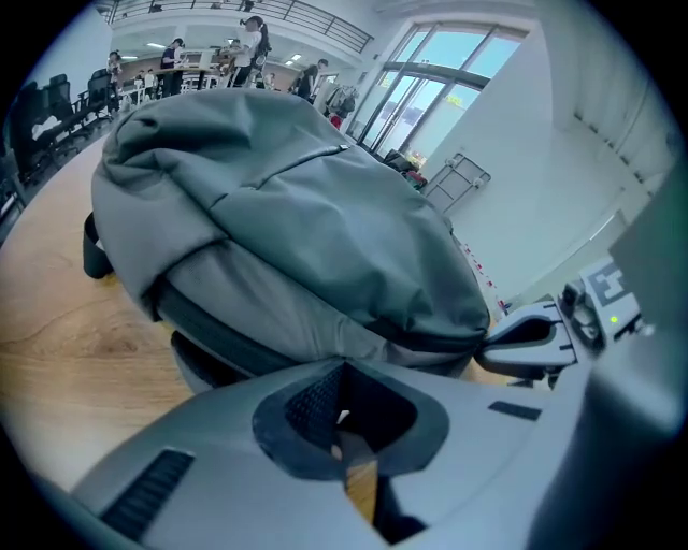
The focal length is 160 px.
Of point (435, 201) and point (490, 264), the one farther from the camera is point (435, 201).
From where the picture was taken, point (467, 231) is about 186cm away.
Relative to the camera, point (458, 167) sits at a depth of 179cm.
The distance from the camera to point (467, 148) is 163cm.
